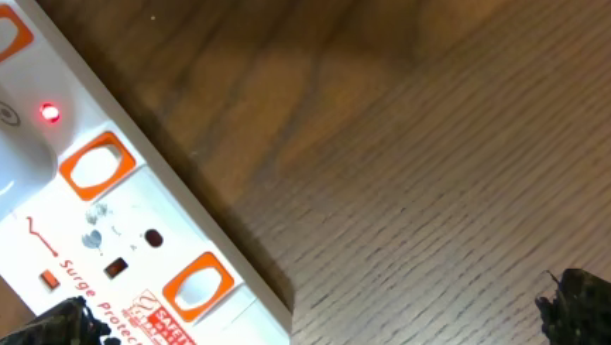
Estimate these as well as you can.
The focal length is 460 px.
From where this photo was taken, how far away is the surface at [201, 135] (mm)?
~174 mm.

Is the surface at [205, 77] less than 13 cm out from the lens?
No.

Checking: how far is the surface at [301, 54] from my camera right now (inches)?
~6.6 in.

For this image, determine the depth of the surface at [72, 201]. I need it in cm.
~15.4 cm.

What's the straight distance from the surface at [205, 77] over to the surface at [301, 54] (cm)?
~3.7 cm.

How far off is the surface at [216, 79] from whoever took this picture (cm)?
~17.1 cm.

